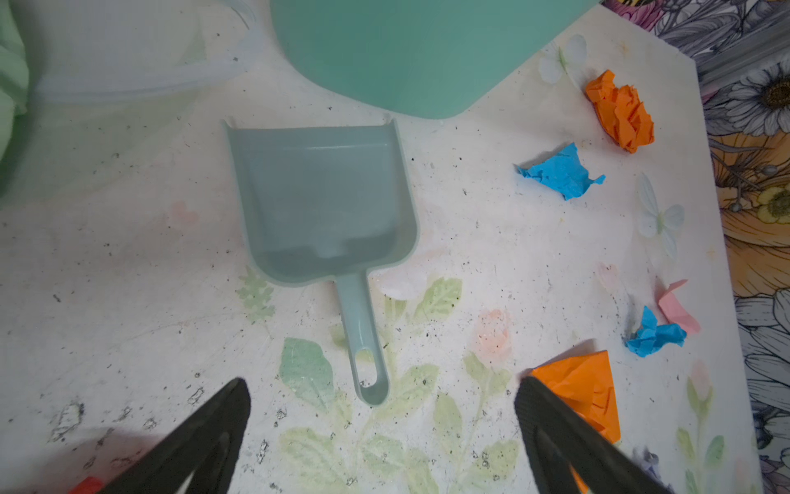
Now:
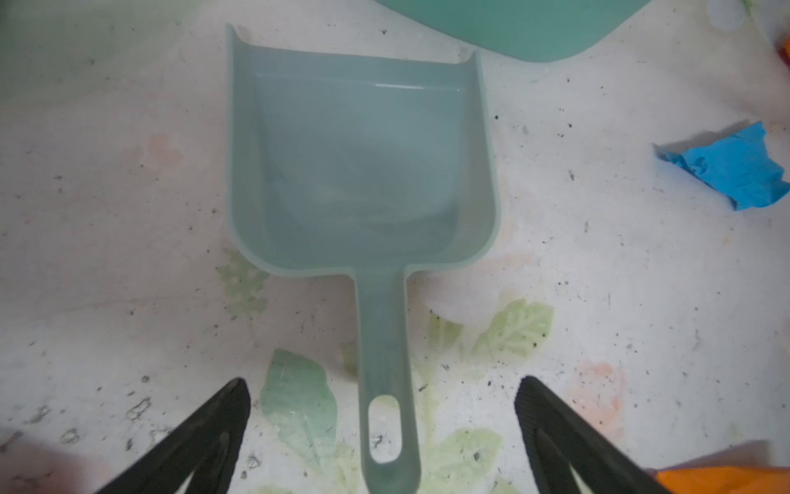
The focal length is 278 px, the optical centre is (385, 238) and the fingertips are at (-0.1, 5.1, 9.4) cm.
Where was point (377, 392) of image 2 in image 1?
[359, 348]
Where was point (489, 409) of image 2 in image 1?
[429, 351]
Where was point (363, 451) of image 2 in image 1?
[355, 384]
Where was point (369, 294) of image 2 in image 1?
[346, 291]
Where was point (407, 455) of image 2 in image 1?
[381, 383]
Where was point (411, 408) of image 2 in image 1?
[380, 359]
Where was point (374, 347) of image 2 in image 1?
[353, 322]
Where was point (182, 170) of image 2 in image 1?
[200, 226]
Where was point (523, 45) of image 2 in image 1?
[425, 108]
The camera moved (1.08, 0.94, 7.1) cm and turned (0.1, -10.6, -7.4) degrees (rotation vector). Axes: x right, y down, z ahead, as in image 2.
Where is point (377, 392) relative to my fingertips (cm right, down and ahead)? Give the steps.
Match in image 1: (359, 348)
Lens distortion: small
Corrected for the turn = (359, 348) rotated by (-0.1, 10.6, 7.4) degrees = (396, 347)
Shift in y = 347 - 392 = -45 px
Pixels from centre = 347 - 238 = 109 px
Depth = (focal length × move down - pixels from centre × move ahead) / shift = (278 × 0.94 - 109 × 7.1) / (-45) = (261.32 - 773.9) / (-45) = -512.58 / (-45) = 11.4 cm
Right of the camera ≈ -0.3 cm
Down from the camera ≈ 5.9 cm
Offset = (right, down, depth) - fingertips = (-0.3, 5.9, 11.4) - (-0.1, 5.1, 9.4) = (-0.2, 0.8, 2.0) cm
Would closing now pinch that exact spot? maybe
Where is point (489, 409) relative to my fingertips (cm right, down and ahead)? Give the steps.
Match in image 1: (429, 351)
Lens distortion: small
Corrected for the turn = (429, 351) rotated by (-0.1, 10.6, 7.4) degrees = (468, 365)
Shift in y = 365 - 409 = -44 px
Pixels from centre = 365 - 238 = 127 px
Depth = (focal length × move down - pixels from centre × move ahead) / shift = (278 × 0.94 - 127 × 7.1) / (-44) = (261.32 - 901.7) / (-44) = -640.38 / (-44) = 14.6 cm
Right of the camera ≈ 5.5 cm
Down from the camera ≈ 8.4 cm
Offset = (right, down, depth) - fingertips = (5.5, 8.4, 14.6) - (-0.1, 5.1, 9.4) = (5.6, 3.3, 5.2) cm
Would closing now pinch that exact spot? no
